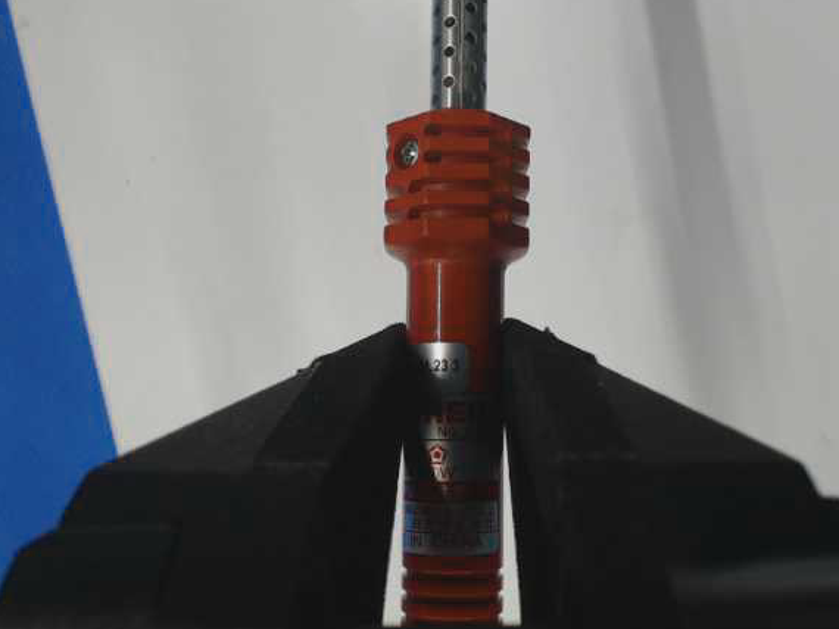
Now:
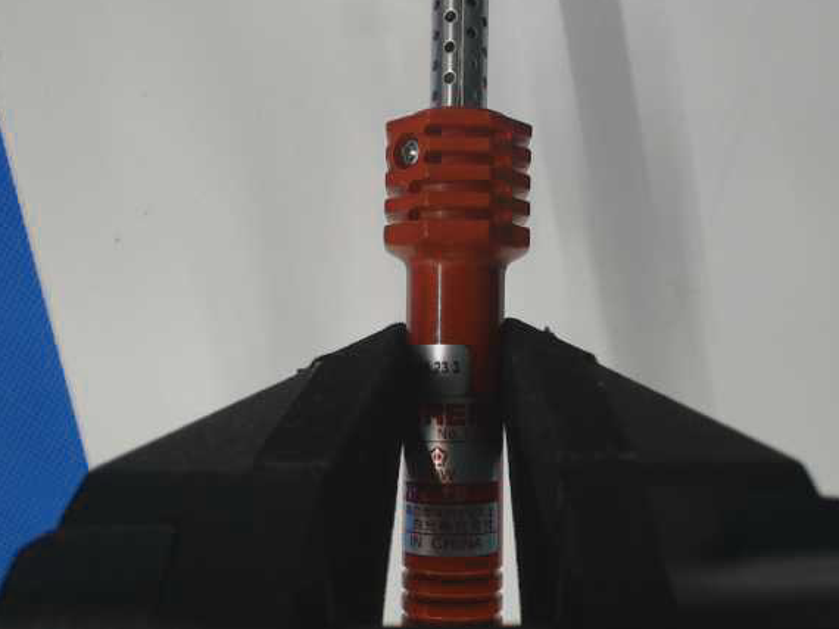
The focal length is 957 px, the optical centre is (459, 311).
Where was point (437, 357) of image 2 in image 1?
moved
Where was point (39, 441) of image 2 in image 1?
[57, 371]
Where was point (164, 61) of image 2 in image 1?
[170, 27]
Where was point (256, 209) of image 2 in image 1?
[250, 154]
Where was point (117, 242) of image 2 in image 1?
[128, 185]
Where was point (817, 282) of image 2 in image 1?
[740, 208]
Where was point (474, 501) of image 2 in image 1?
moved
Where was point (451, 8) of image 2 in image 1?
moved
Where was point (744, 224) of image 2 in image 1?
[673, 158]
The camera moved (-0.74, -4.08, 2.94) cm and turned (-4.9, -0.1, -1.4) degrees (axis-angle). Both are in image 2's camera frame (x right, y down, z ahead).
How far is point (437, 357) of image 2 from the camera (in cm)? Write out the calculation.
In image 1: it moved, so can't triangulate
Depth: about 15.3 cm
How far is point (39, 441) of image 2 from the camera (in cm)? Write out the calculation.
In image 1: (57, 371)
Lens distortion: small
With the camera's turn undone = (57, 371) rotated by (4.9, 0.1, 1.4) degrees = (59, 279)
Shift in y = 279 - 441 = -162 px
Pixels from centre = 279 - 311 = -32 px
Depth = (focal length * move down - pixels from centre * move ahead) / shift = (957 * (-4.08) - (-32) * 2.94) / (-162) = (-3904.56 - (-94.08)) / (-162) = -3810.48 / (-162) = 23.5 cm
